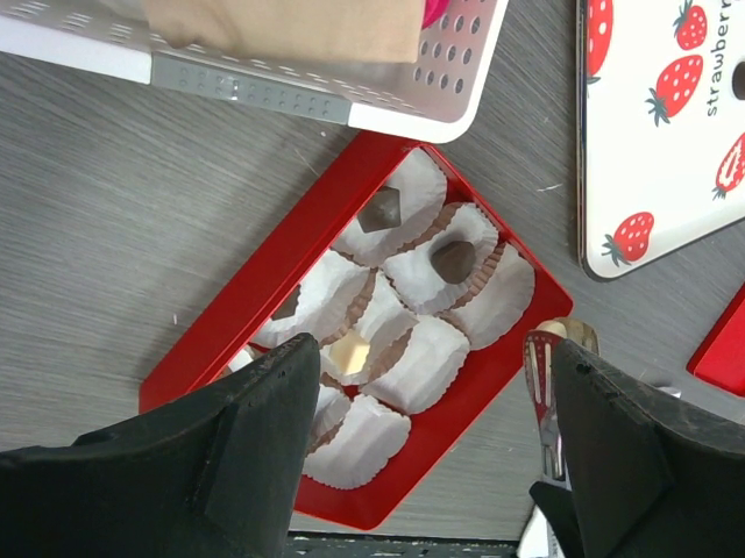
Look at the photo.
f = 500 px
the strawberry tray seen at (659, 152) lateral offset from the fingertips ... 0.20 meters right.
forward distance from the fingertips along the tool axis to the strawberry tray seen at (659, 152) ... 0.29 meters.
